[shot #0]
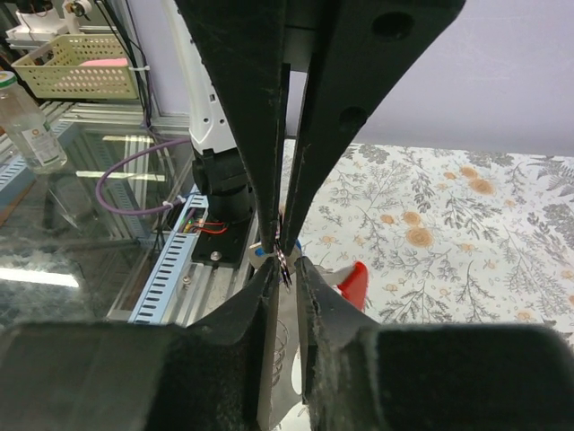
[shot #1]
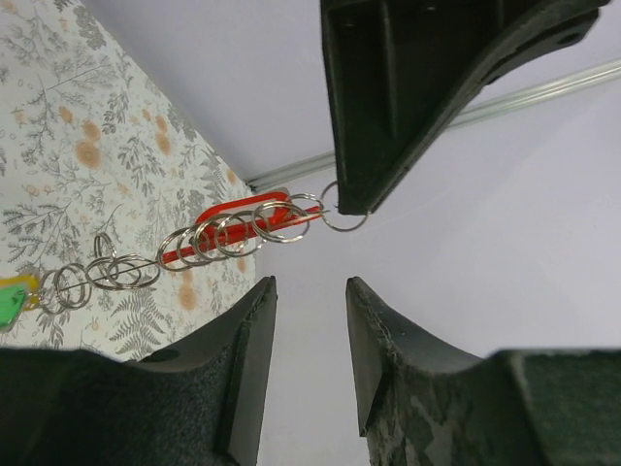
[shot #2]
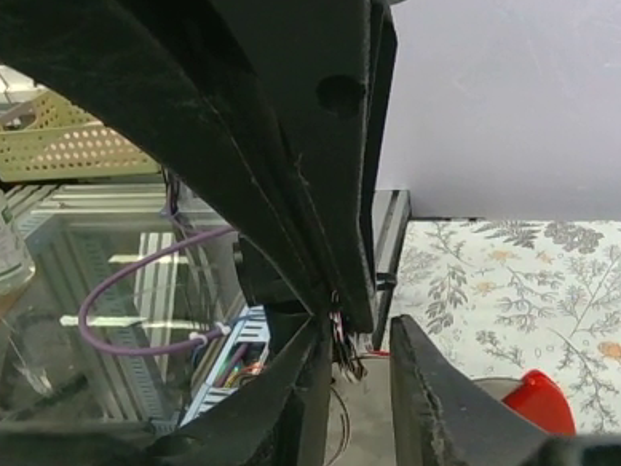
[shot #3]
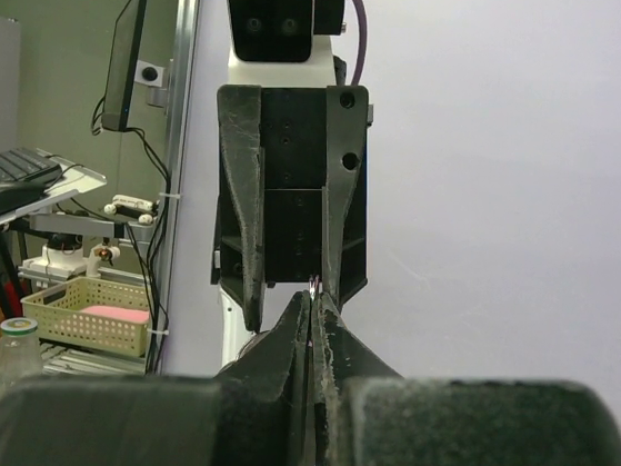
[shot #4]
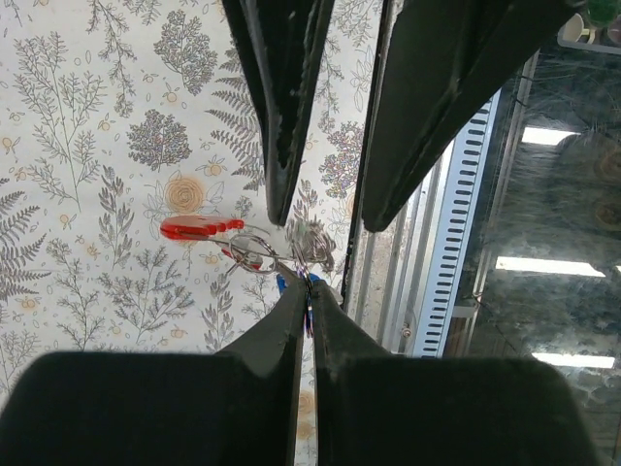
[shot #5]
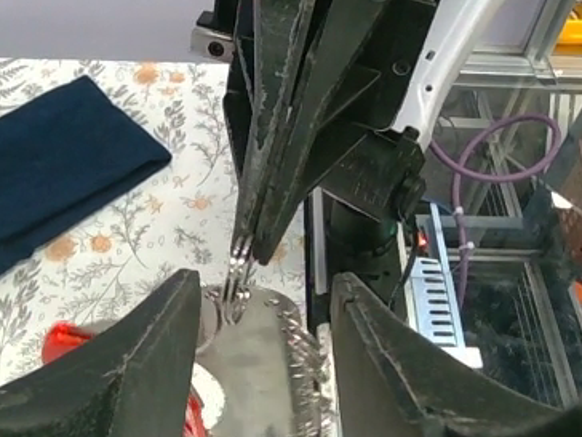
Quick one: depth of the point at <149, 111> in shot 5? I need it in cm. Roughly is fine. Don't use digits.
Seventy-one centimetres
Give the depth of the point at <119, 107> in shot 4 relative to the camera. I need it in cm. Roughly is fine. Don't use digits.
Thirty-seven centimetres
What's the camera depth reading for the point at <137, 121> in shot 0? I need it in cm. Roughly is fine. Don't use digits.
Seventy-eight centimetres
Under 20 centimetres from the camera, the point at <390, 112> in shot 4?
Yes
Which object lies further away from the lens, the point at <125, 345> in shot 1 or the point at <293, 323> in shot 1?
The point at <293, 323> in shot 1
